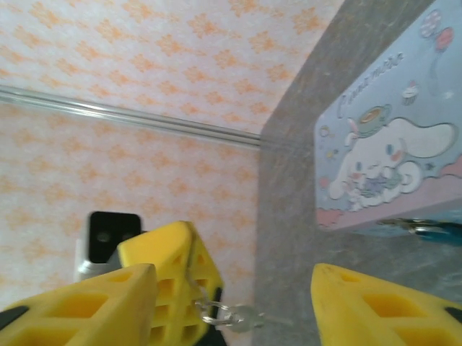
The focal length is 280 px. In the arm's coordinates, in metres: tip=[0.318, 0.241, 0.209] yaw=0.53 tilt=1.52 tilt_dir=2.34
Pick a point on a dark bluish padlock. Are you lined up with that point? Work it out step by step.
Dark bluish padlock: pixel (435, 231)
Where the gripper would land if lowered vertically: right of the image
Gap right in the image ≈ -0.039 m
Gap up in the image ≈ 0.076 m
Image right, in the arm's axes = (cos(yaw), sin(yaw)) = (cos(0.53), sin(0.53)) = (0.863, 0.506)
Image up, in the arm's axes = (-sin(yaw), cos(yaw)) = (-0.506, 0.863)
Move = gap right × image right + gap up × image up = -0.039 × (0.863, 0.506) + 0.076 × (-0.506, 0.863) = (-0.072, 0.046) m
New position = tip + move = (0.318, 0.241) + (-0.072, 0.046) = (0.246, 0.287) m
Length of the move = √((-0.072)² + 0.046²) = 0.085 m
Lined up (within 0.02 m)? 0.085 ≥ 0.02, so no
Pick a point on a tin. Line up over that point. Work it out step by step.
Tin: pixel (390, 166)
Where the gripper would land if lowered vertically: right of the image
Gap right in the image ≈ -0.010 m
Gap up in the image ≈ 0.103 m
Image right, in the arm's axes = (cos(yaw), sin(yaw)) = (cos(0.53), sin(0.53)) = (0.863, 0.506)
Image up, in the arm's axes = (-sin(yaw), cos(yaw)) = (-0.506, 0.863)
Move = gap right × image right + gap up × image up = -0.010 × (0.863, 0.506) + 0.103 × (-0.506, 0.863) = (-0.061, 0.084) m
New position = tip + move = (0.318, 0.241) + (-0.061, 0.084) = (0.257, 0.325) m
Length of the move = √((-0.061)² + 0.084²) = 0.104 m
Lined up before moving (within 0.02 m)? 0.104 ≥ 0.02, so no
